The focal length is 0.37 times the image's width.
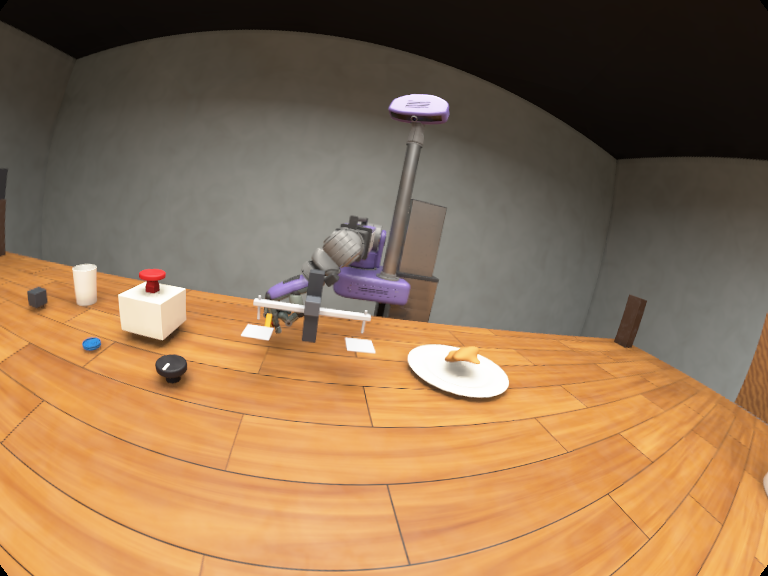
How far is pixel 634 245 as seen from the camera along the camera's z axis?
3249mm

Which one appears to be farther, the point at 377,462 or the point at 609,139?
the point at 609,139

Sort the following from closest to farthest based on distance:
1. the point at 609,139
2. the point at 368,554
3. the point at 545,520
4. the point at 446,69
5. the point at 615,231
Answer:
the point at 368,554, the point at 545,520, the point at 446,69, the point at 609,139, the point at 615,231

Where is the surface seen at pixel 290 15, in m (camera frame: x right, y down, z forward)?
(-1.014, -2.956, 1.966)

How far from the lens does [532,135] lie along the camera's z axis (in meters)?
3.156

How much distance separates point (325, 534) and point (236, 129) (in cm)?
344.2

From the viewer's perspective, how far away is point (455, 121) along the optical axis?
2.950 metres

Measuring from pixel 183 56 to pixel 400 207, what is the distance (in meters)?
3.780

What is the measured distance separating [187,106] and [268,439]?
3721 mm

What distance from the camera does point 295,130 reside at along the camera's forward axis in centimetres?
267.0

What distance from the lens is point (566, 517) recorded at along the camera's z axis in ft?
0.800

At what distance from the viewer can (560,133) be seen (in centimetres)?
321.7

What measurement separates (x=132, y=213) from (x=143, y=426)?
12.130 ft

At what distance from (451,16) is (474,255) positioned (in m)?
2.771

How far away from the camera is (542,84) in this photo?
247.8 centimetres

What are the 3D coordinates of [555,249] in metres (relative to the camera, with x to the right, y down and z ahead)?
(2.526, -0.567, 3.658)

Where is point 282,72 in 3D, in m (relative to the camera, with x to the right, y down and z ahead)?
(-1.147, -2.436, 2.440)

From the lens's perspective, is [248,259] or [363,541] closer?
[363,541]

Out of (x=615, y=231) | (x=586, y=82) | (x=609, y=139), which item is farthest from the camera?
(x=615, y=231)

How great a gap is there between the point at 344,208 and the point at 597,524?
311.3cm

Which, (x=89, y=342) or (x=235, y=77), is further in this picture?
(x=235, y=77)

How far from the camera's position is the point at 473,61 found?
2500mm

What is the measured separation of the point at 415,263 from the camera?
1.140 meters
